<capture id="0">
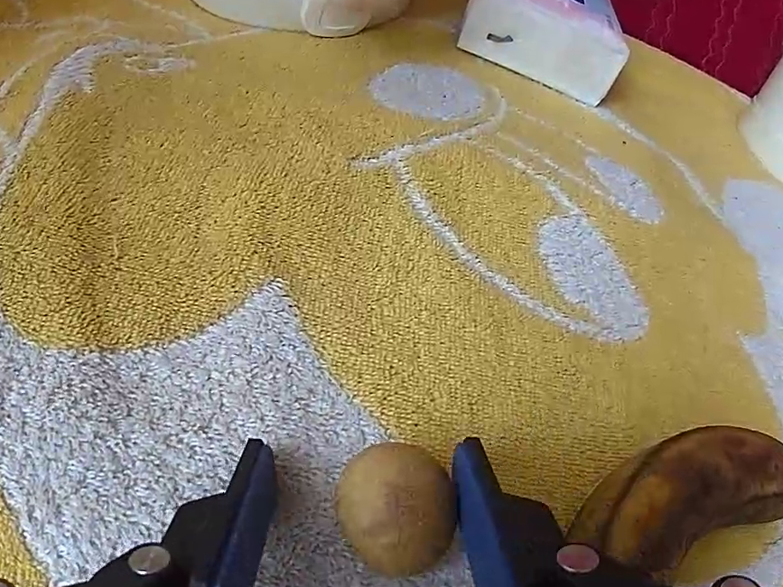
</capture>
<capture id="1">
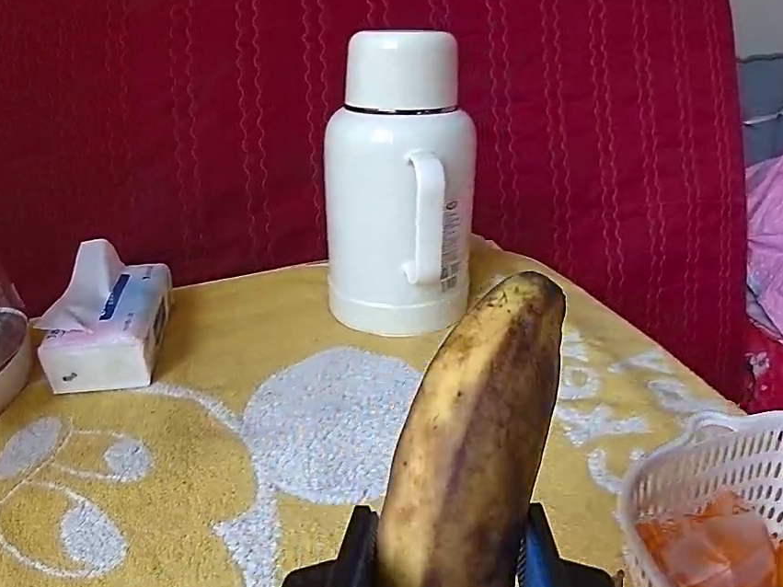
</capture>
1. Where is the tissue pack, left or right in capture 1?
Left
